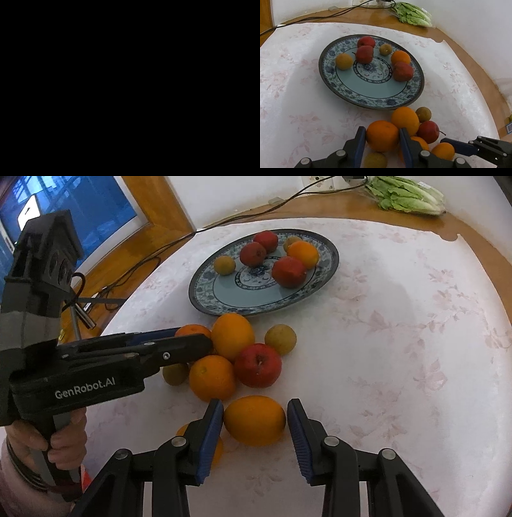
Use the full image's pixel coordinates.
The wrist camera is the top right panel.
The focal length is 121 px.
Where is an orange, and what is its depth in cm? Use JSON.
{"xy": [382, 135], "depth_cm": 11.1}
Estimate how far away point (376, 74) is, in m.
0.19
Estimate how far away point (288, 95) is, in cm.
13.0
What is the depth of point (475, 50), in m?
0.47
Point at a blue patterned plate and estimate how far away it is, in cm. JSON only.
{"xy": [347, 92], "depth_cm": 15.1}
